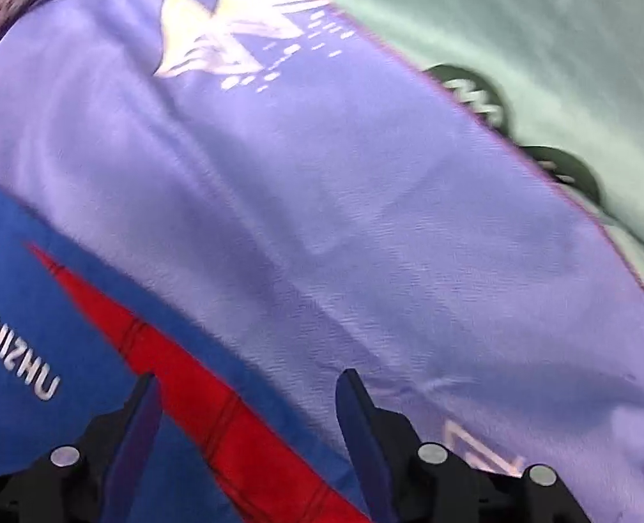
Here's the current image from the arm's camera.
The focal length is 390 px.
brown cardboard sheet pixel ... No brown cardboard sheet in view.
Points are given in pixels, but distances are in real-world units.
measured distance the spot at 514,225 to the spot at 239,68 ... 17.6 cm.
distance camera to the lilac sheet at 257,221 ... 17.2 cm.
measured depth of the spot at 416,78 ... 22.6 cm.
